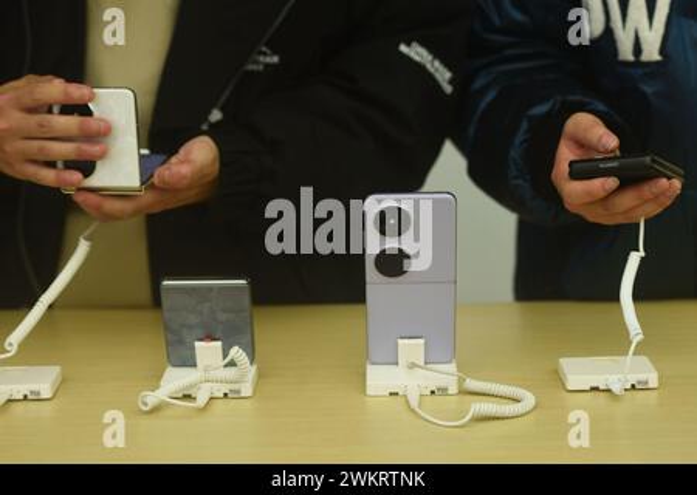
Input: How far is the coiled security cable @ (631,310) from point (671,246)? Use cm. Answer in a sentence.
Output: The actual distance between the coiled security cable @ (631,310) and point (671,246) is close to 39.5cm.
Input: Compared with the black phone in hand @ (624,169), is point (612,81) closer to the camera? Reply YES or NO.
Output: NO
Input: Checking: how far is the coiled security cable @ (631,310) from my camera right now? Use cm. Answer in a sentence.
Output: In camera coordinates, the coiled security cable @ (631,310) has a depth of 148.6cm.
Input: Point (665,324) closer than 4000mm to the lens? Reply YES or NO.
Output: YES
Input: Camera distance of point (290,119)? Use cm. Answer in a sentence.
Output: Measured from the camera, point (290,119) is 167.0cm away.
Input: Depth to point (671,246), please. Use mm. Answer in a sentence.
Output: From where the picture was taken, point (671,246) is about 1858mm away.
